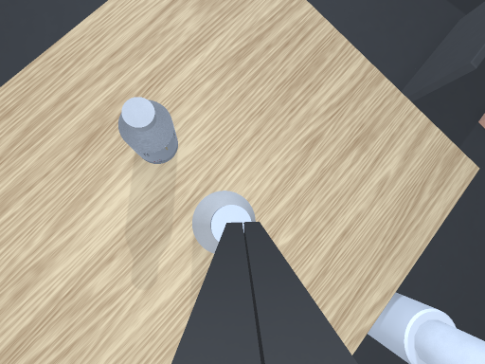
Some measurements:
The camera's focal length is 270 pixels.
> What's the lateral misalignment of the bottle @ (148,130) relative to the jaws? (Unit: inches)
left by 3.4 in
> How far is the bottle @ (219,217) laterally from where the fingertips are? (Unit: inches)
left by 0.5 in
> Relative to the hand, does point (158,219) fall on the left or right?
left
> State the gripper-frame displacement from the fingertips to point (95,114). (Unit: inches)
left by 7.4 in / up by 1.4 in / forward by 10.9 in
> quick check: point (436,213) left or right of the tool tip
right
